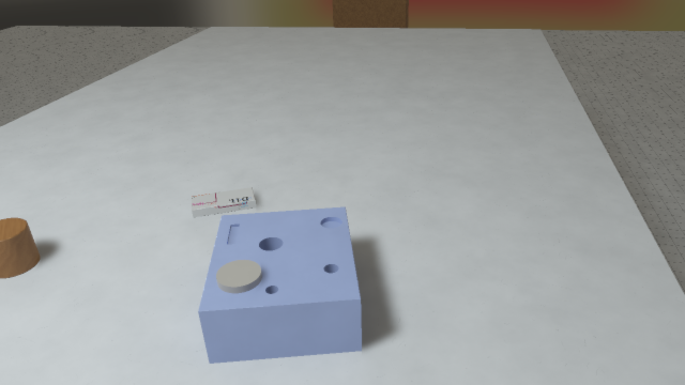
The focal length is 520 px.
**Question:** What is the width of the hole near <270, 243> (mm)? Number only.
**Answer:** 25

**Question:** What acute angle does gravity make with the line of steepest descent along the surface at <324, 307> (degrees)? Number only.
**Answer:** 1

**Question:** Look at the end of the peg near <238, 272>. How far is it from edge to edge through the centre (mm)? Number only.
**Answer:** 42

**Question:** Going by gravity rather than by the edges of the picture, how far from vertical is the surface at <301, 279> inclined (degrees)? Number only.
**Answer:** 90

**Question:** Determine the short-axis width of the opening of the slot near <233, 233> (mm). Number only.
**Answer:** 10

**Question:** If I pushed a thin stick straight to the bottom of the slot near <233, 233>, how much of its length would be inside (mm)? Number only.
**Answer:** 3

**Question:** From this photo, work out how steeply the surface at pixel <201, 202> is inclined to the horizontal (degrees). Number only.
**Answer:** 1

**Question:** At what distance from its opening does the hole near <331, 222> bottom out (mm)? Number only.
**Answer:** 6

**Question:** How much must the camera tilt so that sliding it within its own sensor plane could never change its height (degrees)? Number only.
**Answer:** 61

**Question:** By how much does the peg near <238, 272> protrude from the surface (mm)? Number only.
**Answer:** 7

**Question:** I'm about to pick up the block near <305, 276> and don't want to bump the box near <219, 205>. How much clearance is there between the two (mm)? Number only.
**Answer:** 117

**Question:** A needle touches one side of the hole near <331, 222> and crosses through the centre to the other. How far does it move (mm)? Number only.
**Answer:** 24

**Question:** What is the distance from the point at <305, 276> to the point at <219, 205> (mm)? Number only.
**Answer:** 274

